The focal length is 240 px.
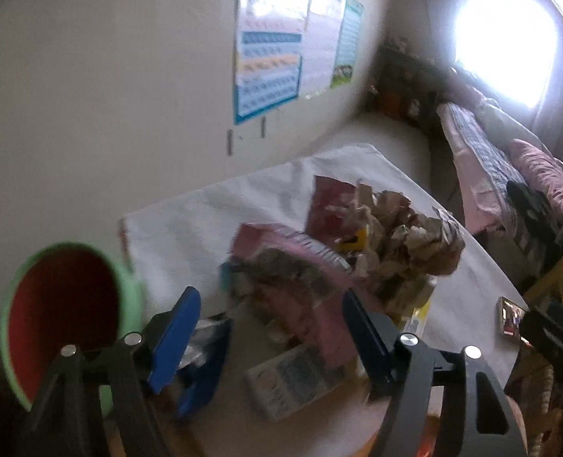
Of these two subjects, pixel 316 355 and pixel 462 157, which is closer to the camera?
pixel 316 355

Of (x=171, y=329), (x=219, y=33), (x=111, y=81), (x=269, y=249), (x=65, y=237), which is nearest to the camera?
(x=171, y=329)

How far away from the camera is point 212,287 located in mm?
258

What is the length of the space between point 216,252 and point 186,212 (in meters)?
0.084

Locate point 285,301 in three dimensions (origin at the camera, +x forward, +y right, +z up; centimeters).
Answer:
(19.0, 0.3, -5.9)

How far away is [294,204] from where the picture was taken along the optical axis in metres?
0.384

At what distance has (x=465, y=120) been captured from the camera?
1.293m

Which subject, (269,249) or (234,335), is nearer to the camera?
(269,249)

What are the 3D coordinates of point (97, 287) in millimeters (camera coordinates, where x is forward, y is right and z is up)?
(234, -233, -75)

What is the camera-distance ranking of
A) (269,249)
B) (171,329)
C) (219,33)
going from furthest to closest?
(219,33)
(269,249)
(171,329)

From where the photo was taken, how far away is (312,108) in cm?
110.2

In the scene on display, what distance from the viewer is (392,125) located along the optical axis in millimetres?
2085

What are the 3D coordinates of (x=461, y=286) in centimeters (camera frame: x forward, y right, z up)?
(33.2, 32.0, -10.1)

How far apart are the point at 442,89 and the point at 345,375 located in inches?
95.30

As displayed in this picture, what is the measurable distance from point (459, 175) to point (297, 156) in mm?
812

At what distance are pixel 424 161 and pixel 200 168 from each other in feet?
6.007

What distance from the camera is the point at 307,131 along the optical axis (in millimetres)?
1193

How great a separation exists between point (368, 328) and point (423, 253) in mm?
105

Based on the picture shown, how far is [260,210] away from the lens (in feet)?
1.183

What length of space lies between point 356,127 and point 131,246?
6.710 ft

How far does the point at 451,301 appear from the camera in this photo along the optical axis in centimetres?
30.6

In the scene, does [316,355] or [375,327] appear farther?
[316,355]

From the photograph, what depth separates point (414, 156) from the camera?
176.3 cm
